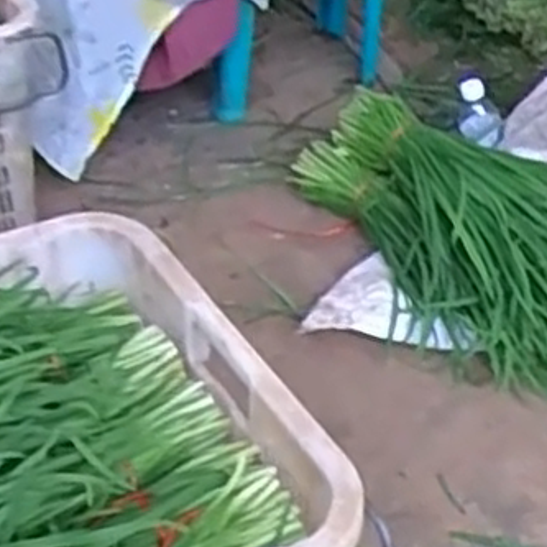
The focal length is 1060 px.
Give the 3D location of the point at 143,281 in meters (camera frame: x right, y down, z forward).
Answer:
(-0.120, 0.008, 0.996)

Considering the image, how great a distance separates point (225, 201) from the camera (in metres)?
1.620

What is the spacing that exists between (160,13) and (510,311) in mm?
665

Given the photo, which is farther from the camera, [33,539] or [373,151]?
[373,151]

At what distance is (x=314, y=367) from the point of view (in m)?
1.382

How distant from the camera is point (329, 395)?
4.455 ft

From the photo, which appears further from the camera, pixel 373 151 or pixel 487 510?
pixel 373 151

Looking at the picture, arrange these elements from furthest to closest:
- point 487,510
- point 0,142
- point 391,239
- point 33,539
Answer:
1. point 391,239
2. point 0,142
3. point 487,510
4. point 33,539

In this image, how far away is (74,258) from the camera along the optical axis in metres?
1.028

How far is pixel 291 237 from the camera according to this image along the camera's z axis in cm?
157.8

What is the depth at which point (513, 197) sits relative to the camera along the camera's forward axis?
4.774 ft

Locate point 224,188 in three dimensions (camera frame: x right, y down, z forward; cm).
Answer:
(-7.5, -13.0, 163.6)

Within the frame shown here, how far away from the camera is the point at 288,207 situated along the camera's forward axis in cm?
159.9

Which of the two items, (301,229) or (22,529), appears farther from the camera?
(301,229)

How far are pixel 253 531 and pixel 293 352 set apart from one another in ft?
2.011

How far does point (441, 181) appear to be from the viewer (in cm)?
144.0

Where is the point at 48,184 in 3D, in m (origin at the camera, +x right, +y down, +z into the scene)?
(-0.331, -0.130, 1.588)

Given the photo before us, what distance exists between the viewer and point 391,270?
1.518 meters

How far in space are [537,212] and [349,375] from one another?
0.352m

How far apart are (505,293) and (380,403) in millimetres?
223

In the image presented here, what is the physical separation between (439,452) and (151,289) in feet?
1.567

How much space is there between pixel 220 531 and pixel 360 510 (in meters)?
0.107

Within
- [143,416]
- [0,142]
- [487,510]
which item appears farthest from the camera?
[0,142]
